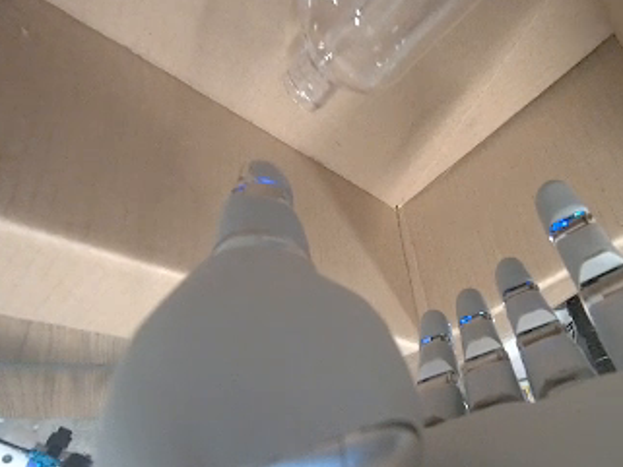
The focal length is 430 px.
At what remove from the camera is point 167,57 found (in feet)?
0.937

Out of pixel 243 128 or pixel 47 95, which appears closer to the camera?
pixel 47 95

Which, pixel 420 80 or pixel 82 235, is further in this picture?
pixel 420 80

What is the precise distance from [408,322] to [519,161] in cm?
13.9

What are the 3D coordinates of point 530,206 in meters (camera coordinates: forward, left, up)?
(0.290, -0.156, 0.018)

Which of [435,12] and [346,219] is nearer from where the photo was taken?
[435,12]

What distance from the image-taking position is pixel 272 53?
285mm

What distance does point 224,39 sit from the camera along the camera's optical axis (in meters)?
0.278

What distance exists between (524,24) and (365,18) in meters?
0.103

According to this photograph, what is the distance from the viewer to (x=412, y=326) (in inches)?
12.72

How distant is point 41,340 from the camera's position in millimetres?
542

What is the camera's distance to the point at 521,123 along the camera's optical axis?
31.9cm

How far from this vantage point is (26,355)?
0.569 metres

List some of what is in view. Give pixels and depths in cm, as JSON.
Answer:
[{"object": "bottle", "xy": [389, 2], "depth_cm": 26.1}]

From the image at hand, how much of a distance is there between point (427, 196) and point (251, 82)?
167mm

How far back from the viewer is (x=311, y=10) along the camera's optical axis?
26.4cm

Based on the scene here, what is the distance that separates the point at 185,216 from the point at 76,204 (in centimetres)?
4.9

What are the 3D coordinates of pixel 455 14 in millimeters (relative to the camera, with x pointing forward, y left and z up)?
(268, -89, 121)
